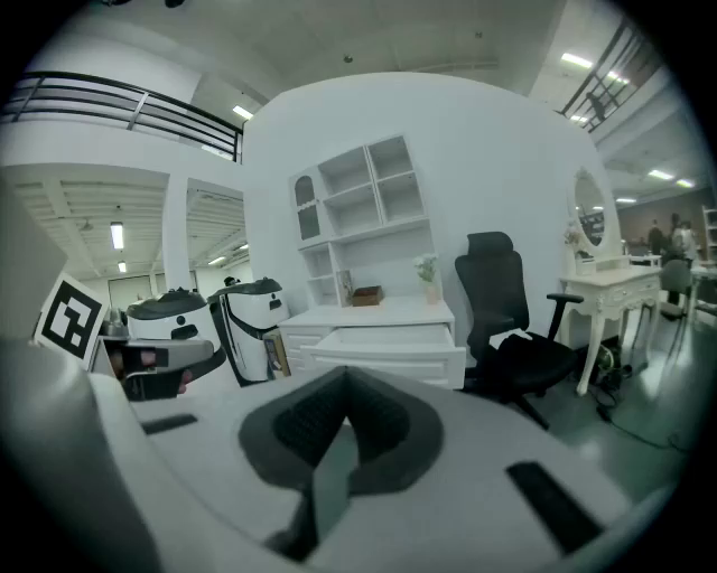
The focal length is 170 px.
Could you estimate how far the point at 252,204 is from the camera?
171.0 cm

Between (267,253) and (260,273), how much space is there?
0.26 m

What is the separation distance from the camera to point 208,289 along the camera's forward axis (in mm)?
5247

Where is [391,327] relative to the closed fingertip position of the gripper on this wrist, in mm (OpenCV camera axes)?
(186, 143, 670)

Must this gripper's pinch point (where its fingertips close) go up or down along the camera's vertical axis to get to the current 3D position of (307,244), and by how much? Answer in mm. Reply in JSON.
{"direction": "up", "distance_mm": 366}

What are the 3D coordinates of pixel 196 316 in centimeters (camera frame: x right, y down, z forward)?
(-95.9, 18.5, 80.6)

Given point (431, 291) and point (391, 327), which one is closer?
point (391, 327)

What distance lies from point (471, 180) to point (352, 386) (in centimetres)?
144.1

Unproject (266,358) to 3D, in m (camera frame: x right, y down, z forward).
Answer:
(-0.666, 0.554, 1.147)

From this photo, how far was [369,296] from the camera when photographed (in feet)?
3.71

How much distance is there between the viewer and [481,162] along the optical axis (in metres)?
0.89

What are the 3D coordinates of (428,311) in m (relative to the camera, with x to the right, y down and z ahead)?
(0.365, 0.126, 0.781)

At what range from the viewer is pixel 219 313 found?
119.8 cm

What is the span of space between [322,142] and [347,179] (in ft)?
1.65

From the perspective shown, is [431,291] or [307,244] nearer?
[431,291]

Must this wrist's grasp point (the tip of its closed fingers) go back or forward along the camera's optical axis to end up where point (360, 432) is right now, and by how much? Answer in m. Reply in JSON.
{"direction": "back", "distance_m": 0.018}

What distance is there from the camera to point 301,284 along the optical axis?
5.136ft

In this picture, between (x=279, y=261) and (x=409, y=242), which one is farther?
(x=279, y=261)

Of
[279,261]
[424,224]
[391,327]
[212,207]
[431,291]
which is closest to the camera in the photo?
[391,327]

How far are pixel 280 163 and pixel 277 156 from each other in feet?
0.46

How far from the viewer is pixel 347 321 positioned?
0.85 meters

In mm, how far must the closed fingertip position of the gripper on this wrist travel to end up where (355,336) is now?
775

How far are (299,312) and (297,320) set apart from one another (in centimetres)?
64.4

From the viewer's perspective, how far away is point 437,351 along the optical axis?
1.453ft

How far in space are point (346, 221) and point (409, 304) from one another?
2.751 feet

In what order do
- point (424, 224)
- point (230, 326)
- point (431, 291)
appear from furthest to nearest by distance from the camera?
point (230, 326) > point (424, 224) > point (431, 291)

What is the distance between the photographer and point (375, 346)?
788 millimetres
